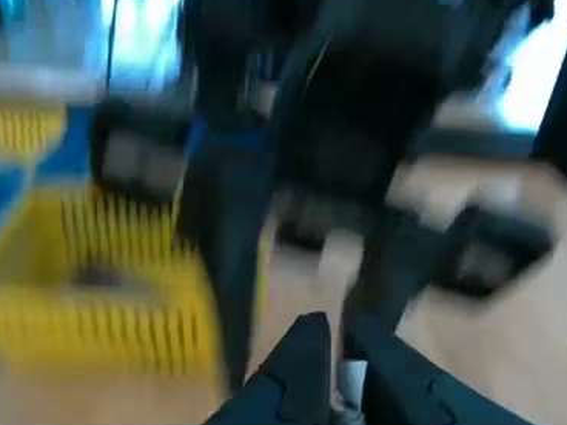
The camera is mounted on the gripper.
Work out how far the point at (x=433, y=173) is from the camera's viewpoint. Use cm. Format: JSON
Answer:
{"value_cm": 50.8}
Is the point at (x=218, y=160) more than 30cm from where the picture was taken? Format: JSON
Answer:
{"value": false}
Please tell me whether the point at (x=516, y=176) or the point at (x=288, y=394) is farther from the camera. Format: JSON
Answer:
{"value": "point at (x=516, y=176)"}
